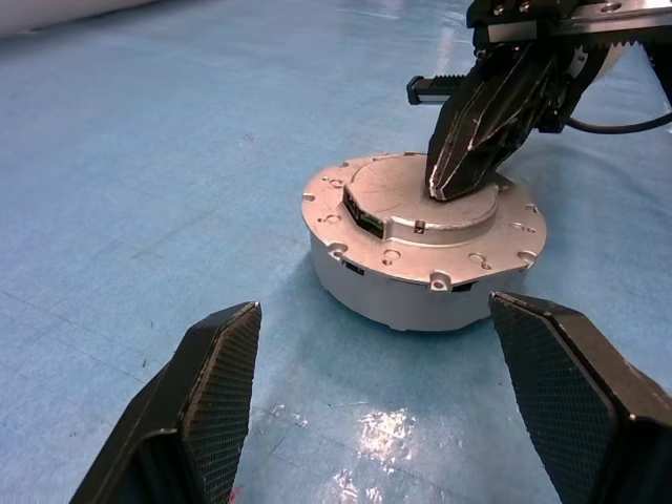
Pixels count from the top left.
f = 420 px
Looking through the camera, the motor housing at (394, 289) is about 13.3cm away.
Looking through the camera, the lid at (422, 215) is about 14.2cm away.
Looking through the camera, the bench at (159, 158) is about 23.5cm away.
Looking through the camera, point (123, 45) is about 36.4cm away.
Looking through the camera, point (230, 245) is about 18.7cm away.
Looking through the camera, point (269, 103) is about 29.0cm away.
